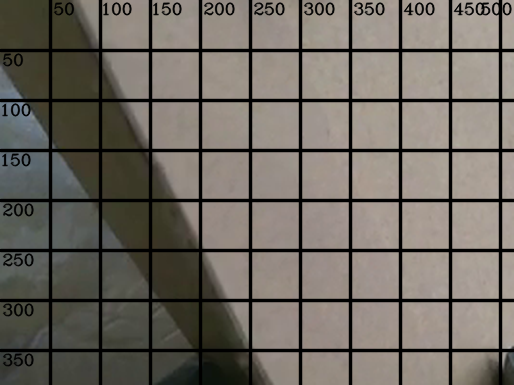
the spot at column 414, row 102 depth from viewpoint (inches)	5.2
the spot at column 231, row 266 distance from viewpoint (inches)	4.0
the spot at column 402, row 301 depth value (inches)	4.8
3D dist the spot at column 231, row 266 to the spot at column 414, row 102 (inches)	2.0
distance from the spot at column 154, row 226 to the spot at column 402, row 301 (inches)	1.8
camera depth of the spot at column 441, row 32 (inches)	5.6
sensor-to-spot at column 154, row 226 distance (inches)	4.0
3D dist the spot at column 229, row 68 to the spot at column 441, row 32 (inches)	2.2
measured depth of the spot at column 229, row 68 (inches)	4.1
